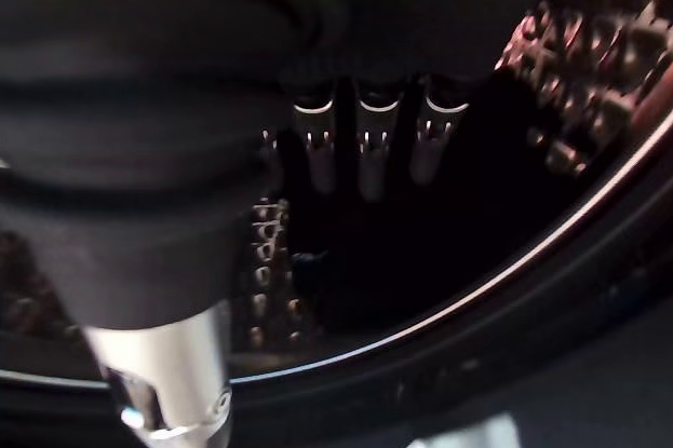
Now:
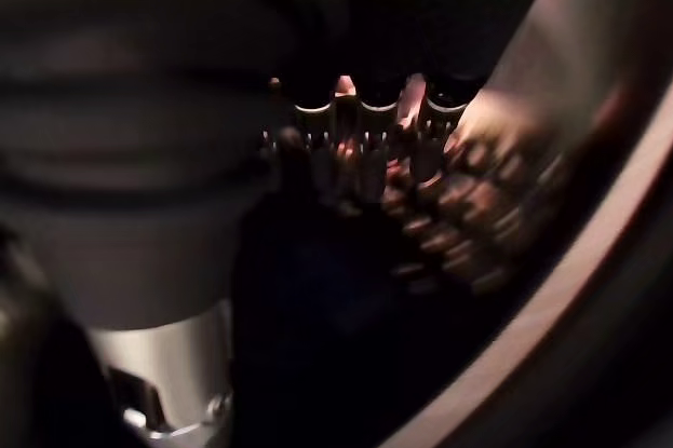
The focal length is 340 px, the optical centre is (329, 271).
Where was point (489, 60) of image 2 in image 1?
on the gripper
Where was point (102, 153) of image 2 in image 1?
on the gripper
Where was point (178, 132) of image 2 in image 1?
on the gripper
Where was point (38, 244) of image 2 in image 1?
on the gripper
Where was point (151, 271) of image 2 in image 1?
on the gripper
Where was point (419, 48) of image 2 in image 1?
on the gripper
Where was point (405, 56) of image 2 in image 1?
on the gripper
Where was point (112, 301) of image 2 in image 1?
on the gripper
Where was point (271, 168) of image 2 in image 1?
on the gripper
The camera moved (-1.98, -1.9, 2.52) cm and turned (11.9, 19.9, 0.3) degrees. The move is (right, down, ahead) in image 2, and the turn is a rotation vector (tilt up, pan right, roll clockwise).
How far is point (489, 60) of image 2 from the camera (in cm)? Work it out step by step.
In image 1: it moves with the camera, so can't triangulate
Estimated depth ≈ 7.1 cm
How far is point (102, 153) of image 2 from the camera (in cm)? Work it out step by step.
In image 1: it moves with the camera, so can't triangulate
Estimated depth ≈ 4.8 cm
